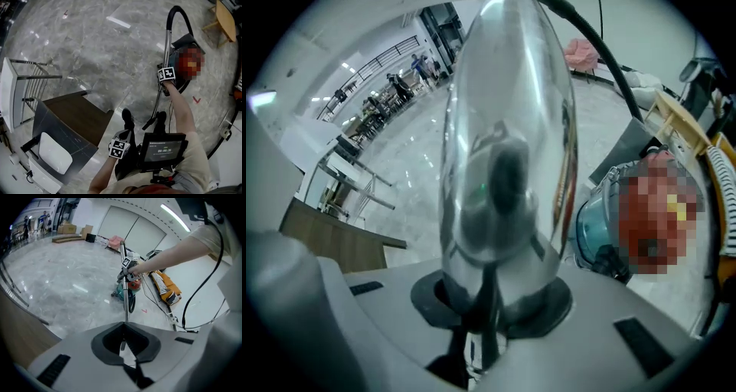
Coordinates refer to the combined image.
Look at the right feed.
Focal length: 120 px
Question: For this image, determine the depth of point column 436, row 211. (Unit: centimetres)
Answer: Around 73.6 cm.

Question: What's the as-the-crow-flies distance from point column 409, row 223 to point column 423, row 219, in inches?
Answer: About 5.9 in apart.

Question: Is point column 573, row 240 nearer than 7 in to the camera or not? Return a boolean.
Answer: false

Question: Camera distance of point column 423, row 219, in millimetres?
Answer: 740 mm.

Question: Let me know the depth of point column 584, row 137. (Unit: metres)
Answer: That's 0.677 m.

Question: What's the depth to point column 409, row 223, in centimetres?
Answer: I'd say 76.0 cm.

